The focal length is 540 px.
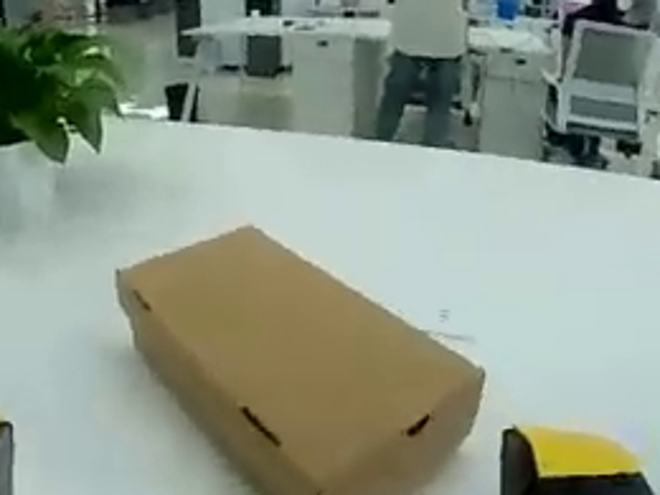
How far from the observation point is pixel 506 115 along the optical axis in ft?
9.945

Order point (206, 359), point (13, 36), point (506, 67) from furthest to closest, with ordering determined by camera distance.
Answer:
point (506, 67) > point (13, 36) > point (206, 359)

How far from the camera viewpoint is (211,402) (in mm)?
373

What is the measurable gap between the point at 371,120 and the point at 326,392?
129.92 inches

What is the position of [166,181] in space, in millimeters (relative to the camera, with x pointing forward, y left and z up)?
(918, 291, 116)

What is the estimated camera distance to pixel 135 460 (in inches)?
15.29

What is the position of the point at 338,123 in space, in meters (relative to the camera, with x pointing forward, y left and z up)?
(3.348, -0.066, 0.786)

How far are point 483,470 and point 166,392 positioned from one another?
287 millimetres

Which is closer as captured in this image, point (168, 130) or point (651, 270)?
point (651, 270)

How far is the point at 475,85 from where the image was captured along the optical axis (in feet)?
10.444

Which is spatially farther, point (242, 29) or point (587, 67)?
point (242, 29)

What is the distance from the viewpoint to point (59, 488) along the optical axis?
13.78 inches

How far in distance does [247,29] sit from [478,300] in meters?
3.265

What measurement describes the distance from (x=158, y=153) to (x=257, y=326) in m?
0.748

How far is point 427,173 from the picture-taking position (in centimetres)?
97.8

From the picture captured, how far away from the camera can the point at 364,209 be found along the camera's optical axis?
83.3 centimetres

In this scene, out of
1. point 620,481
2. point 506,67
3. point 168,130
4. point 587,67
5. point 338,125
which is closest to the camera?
point 620,481

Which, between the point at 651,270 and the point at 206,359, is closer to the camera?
the point at 206,359

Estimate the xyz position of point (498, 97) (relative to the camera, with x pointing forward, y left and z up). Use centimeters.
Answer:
(299.8, -102.8, 85.8)

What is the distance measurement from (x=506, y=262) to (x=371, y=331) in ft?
1.176

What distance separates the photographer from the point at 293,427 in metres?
0.320

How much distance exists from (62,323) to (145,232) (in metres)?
0.234

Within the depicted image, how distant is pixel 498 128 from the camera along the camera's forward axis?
308.9cm
